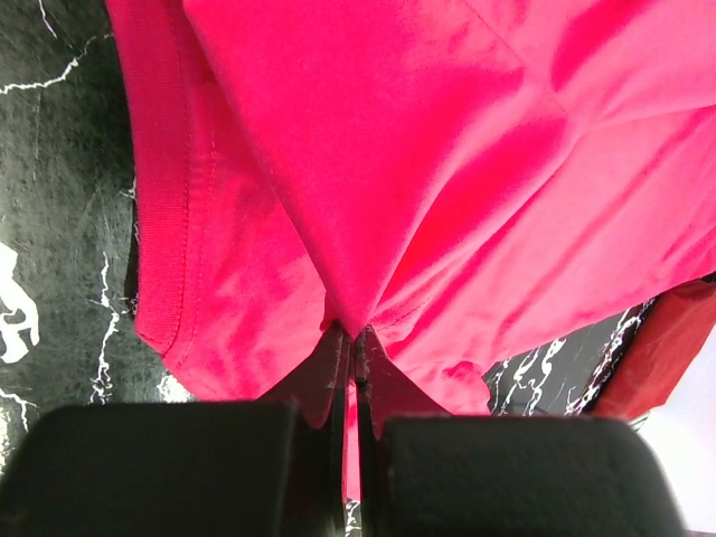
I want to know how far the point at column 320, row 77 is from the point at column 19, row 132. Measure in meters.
0.101
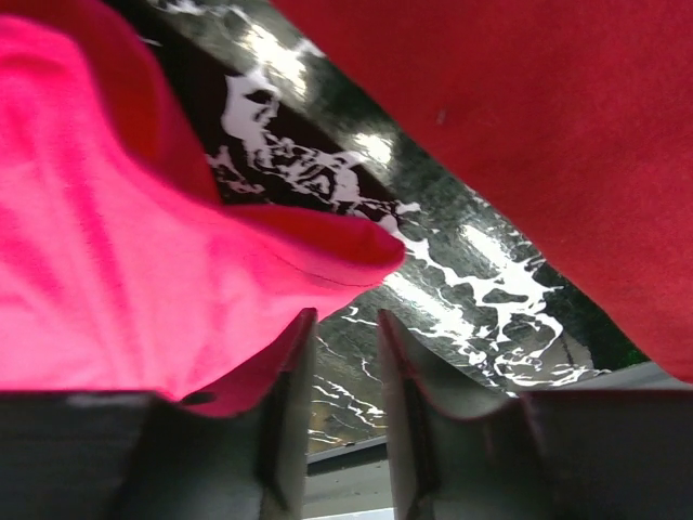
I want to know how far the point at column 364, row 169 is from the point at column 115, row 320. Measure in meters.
0.151
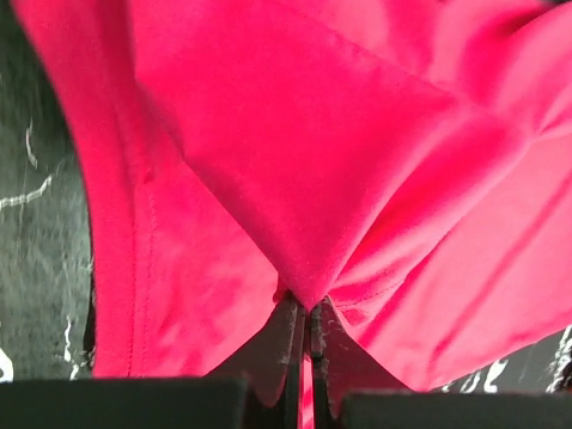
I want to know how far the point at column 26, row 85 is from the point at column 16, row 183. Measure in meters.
0.040
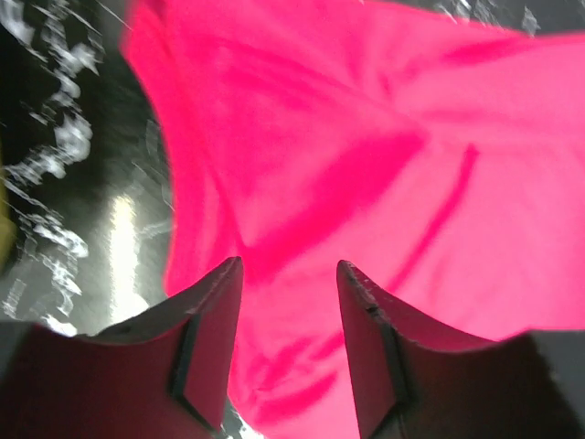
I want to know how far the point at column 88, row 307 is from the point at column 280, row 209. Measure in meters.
0.158
